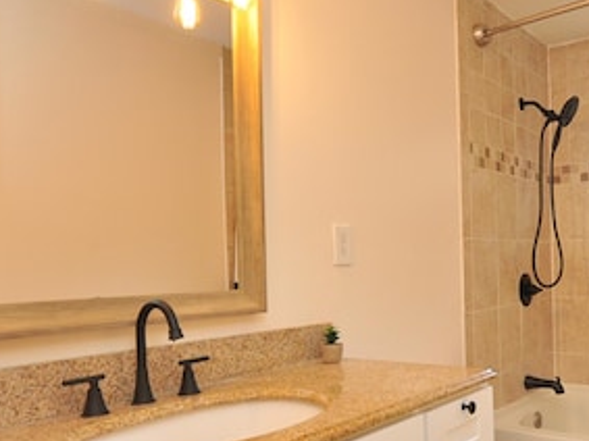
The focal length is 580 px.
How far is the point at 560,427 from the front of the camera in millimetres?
2654

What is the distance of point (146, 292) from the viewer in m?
1.41

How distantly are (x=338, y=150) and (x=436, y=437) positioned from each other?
37.6 inches

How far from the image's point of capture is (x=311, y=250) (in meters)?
1.73

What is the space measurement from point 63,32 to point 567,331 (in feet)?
8.63

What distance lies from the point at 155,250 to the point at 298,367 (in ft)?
1.60

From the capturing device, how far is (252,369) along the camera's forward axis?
1543 mm

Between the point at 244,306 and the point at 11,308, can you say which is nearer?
the point at 11,308

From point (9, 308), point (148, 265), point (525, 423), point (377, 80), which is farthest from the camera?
point (525, 423)

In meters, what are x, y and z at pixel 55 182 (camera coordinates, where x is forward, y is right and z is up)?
(1.32, -0.46, 0.07)

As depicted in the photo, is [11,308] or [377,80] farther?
[377,80]

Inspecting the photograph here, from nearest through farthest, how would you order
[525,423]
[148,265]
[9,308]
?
[9,308] → [148,265] → [525,423]

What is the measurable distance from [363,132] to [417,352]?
81cm

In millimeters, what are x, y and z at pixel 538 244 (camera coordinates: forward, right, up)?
(2813, 1272, -121)

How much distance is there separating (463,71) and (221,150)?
50.7 inches

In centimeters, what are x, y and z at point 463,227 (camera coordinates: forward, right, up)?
(233, 71, -3)

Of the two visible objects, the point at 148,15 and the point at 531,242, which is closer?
the point at 148,15

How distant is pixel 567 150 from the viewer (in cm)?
293

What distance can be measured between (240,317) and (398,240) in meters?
0.71

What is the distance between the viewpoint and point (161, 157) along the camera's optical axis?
1.49 meters

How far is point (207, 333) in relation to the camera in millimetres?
1489

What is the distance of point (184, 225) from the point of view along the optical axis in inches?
59.3

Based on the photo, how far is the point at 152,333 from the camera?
1.39m
